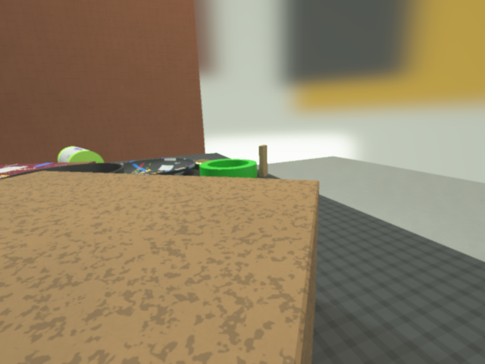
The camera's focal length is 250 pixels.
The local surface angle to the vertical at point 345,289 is 90°.
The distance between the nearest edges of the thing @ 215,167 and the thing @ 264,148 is 0.2 in.
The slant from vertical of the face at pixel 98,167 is 7°.
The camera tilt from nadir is 76°.
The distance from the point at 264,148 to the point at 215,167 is 4.2 in.
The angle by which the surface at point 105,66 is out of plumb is 0°.
